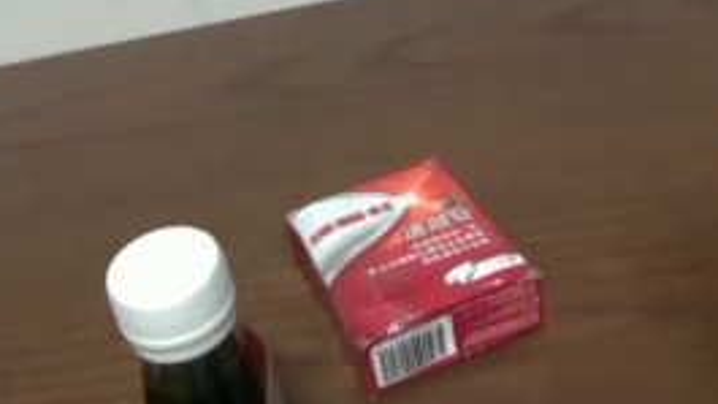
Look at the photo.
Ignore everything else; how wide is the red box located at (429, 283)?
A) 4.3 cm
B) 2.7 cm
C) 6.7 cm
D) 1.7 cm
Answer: C
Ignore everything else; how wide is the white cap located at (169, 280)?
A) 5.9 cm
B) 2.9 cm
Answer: B
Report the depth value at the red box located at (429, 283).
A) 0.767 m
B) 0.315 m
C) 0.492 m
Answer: B
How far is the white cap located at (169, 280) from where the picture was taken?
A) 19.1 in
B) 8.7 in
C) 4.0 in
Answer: B
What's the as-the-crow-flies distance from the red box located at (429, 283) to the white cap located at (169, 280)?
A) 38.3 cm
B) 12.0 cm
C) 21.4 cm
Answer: B
